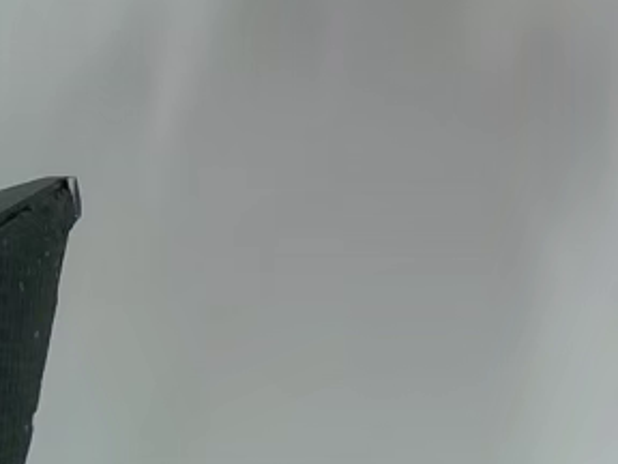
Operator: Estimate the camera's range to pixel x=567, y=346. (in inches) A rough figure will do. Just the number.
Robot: 6
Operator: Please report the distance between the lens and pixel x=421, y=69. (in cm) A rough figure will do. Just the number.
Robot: 17
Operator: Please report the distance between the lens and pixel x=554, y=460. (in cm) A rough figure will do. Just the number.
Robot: 16
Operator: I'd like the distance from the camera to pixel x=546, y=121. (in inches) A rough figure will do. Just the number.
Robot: 7
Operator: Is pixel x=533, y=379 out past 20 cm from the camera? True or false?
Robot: False
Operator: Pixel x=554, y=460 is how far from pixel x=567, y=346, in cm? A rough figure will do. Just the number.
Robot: 2
